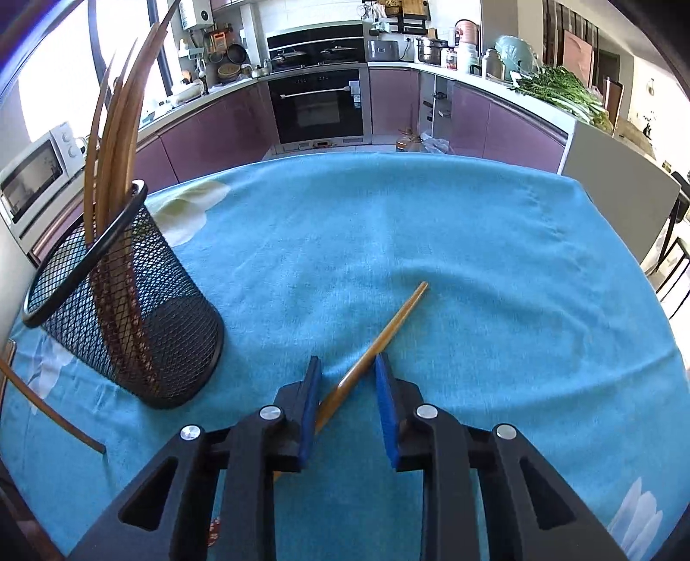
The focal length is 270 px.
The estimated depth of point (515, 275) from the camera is 14.5 cm.
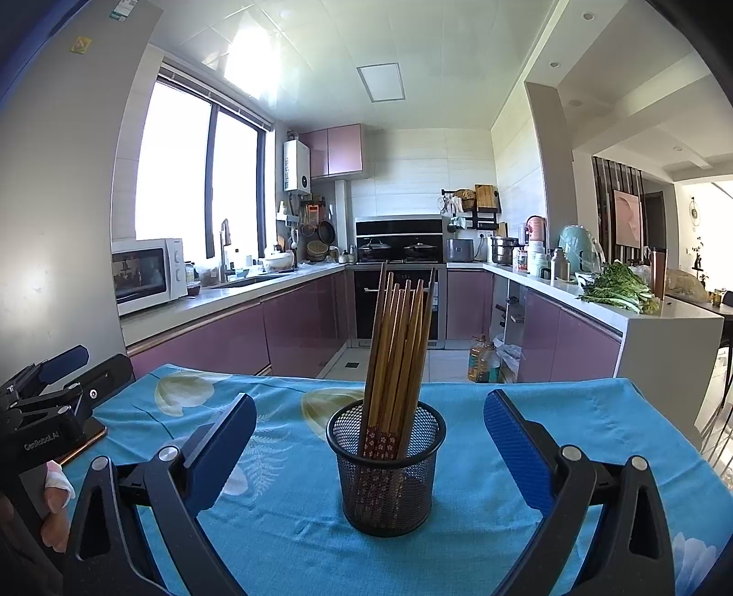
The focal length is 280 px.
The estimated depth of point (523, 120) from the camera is 148.1 cm.
